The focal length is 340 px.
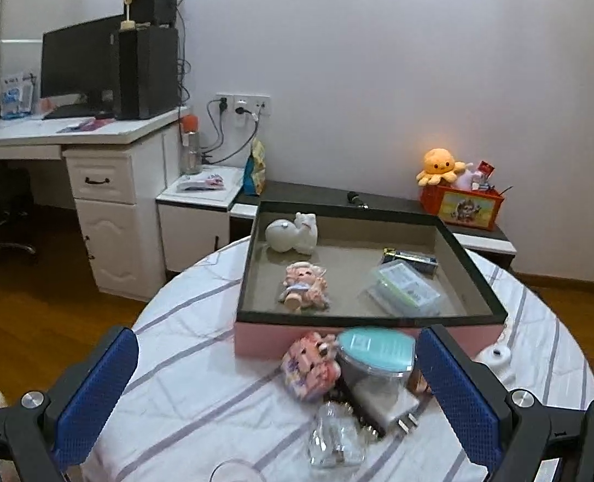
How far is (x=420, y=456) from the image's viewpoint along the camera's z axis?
22.3cm

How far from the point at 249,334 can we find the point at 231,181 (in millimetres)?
1152

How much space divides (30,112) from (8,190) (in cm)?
54.8

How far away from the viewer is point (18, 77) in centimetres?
132.5

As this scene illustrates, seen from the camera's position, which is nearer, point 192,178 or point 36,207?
point 192,178

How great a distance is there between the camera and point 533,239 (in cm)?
151.6

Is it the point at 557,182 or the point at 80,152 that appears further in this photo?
the point at 557,182

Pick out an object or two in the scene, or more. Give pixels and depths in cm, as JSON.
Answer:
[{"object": "doll", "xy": [304, 285], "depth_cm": 34.8}, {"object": "plastic packet", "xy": [402, 288], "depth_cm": 36.3}, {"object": "white desk", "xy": [107, 176], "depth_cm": 101.4}, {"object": "teal-lidded tin", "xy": [375, 352], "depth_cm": 26.0}, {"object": "white figurine", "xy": [291, 233], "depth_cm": 44.2}, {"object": "white charger", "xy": [384, 404], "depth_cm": 25.1}]

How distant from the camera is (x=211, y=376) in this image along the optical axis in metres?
0.279

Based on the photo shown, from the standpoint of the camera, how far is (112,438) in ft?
0.682

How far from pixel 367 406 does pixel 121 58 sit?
1.292m

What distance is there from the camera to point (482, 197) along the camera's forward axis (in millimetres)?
1242

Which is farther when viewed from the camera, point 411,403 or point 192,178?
point 192,178

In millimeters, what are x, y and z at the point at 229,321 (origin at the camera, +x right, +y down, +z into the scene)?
(-70, 86, 346)

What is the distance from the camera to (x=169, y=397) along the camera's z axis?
9.89 inches

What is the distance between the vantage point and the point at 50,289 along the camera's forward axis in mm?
1261

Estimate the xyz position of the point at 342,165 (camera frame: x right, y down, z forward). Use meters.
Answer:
(0.203, -0.335, 1.464)

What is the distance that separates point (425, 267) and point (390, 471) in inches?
11.44
